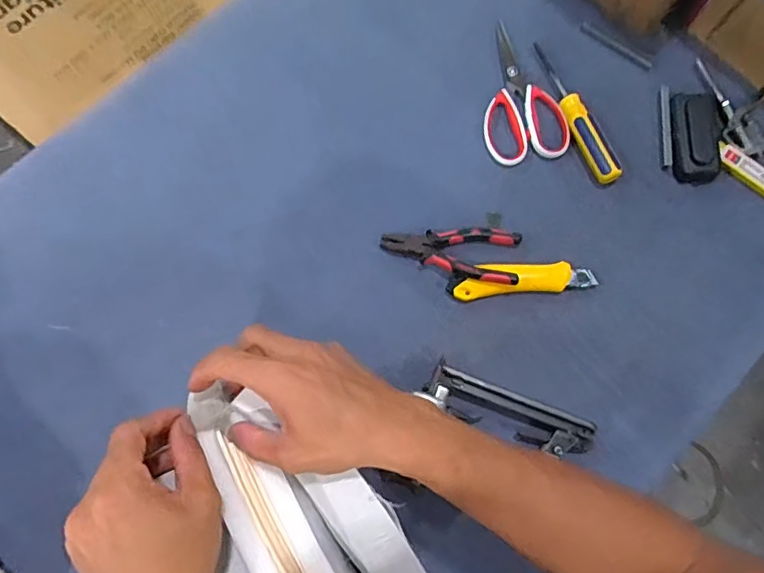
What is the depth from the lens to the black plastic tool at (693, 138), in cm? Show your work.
Edge pixels: (695, 94), (699, 184)
Real span parallel to the image plane ≈ 10.9 cm
Span in the image = sqrt((699 - 695)^2 + (184 - 94)^2) = 90 px
Focal length ≈ 520 px
Depth = focal length * real span / span in the image = 520 * 10.9 / 90 = 63.0 cm
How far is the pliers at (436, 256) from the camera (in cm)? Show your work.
Edge pixels: (389, 233), (514, 246)
Real span parallel to the image plane ≈ 14.1 cm
Span in the image = sqrt((514 - 389)^2 + (246 - 233)^2) = 126 px
Depth = focal length * real span / span in the image = 520 * 14.1 / 126 = 58.2 cm
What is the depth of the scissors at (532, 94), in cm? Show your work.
Edge pixels: (498, 22), (523, 161)
Real span parallel to the image plane ≈ 17.4 cm
Span in the image = sqrt((523 - 498)^2 + (161 - 22)^2) = 141 px
Depth = focal length * real span / span in the image = 520 * 17.4 / 141 = 64.2 cm
